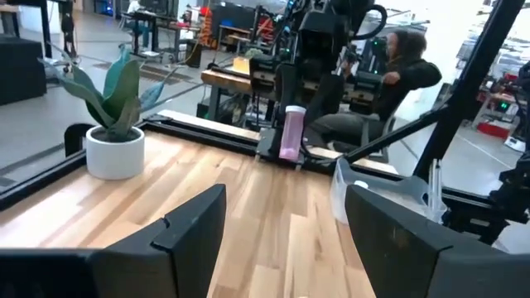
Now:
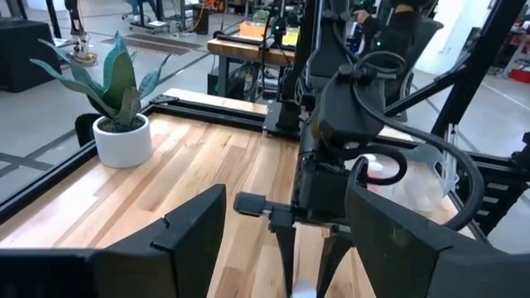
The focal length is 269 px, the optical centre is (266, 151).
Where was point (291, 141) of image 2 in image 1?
[284, 167]
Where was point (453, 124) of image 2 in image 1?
[437, 159]
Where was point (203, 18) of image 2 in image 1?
[196, 53]
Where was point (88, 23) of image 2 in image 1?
[81, 47]
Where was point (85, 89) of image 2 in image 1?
[86, 94]
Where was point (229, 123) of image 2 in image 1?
[222, 146]
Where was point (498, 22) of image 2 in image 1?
[473, 69]
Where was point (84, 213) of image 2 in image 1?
[67, 221]
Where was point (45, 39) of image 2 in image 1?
[38, 56]
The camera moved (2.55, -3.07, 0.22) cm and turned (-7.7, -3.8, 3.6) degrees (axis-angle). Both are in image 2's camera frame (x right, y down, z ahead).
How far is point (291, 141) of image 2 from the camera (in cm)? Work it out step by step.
Match in image 1: (284, 167)
Lens distortion: small
With the camera's turn undone = (284, 167) rotated by (7.7, 3.8, -3.6) degrees = (302, 129)
Parallax in y = 129 - 141 = -12 px
Pixels from centre = 129 - 151 = -22 px
Depth = (focal length × move down - pixels from centre × move ahead) / parallax = (269 × (-3.07) - (-22) × 0.22) / (-12) = (-825.83 - (-4.84)) / (-12) = -820.99 / (-12) = 68.4 cm
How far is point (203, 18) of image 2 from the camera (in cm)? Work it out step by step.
Match in image 1: (196, 53)
Lens distortion: small
With the camera's turn undone = (196, 53) rotated by (7.7, 3.8, -3.6) degrees = (204, 16)
Parallax in y = 16 - 18 = -2 px, too small to triangulate
Estimated depth ≈ 486.0 cm
